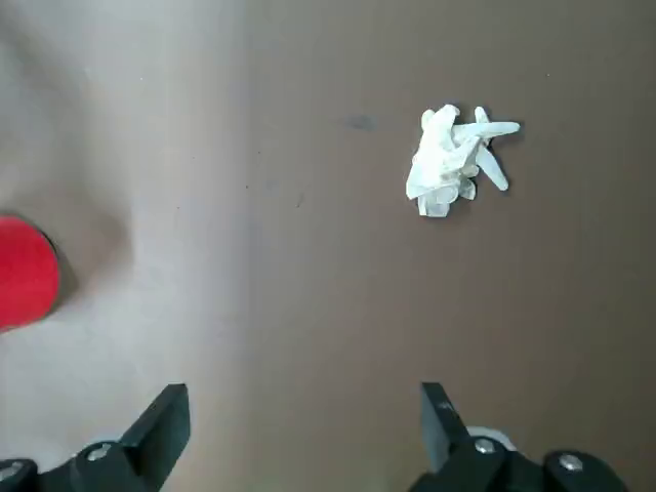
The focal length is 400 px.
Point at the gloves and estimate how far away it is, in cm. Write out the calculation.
Position in the image: (451, 162)
Endpoints: (414, 154), (503, 171)
Size in pixels = √((503 − 414)² + (171 − 154)²) = 91 px
Real size ≈ 13.1 cm
Depth = focal length × real size / size in pixels = 400 × 13.1 / 91 = 57.6 cm
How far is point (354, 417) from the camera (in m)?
0.639
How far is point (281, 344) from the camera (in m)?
0.635
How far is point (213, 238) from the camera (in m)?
0.624
